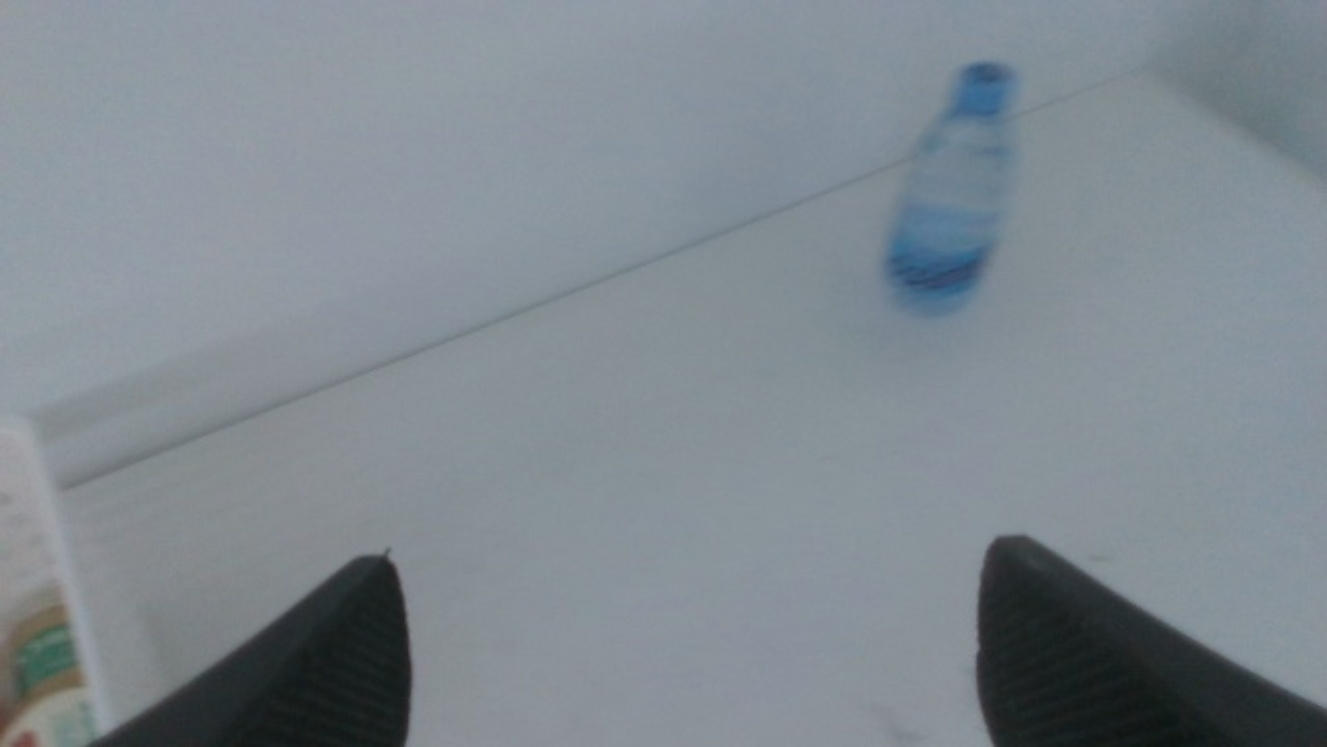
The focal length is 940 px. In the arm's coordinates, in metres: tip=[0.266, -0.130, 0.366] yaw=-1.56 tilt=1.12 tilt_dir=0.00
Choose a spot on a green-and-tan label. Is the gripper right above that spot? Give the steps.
Green-and-tan label: pixel (38, 665)
Where the gripper would land: below the picture
Offset right in the picture ≈ -0.301 m
Offset up in the picture ≈ 0.147 m
Picture right, in the arm's axes = (cos(yaw), sin(yaw)) = (cos(-1.56), sin(-1.56)) = (0.011, -1.000)
Picture up, in the arm's axes = (-sin(yaw), cos(yaw)) = (1.000, 0.011)
Move = offset right × picture right + offset up × picture up = -0.301 × (0.011, -1.000) + 0.147 × (1.000, 0.011) = (0.144, 0.303) m
Target = tip + move = (0.266, -0.130) + (0.144, 0.303) = (0.410, 0.173) m
Length of the move = √(0.144² + 0.303²) = 0.335 m
Lined up (within 0.02 m)? 0.335 ≥ 0.02, so no
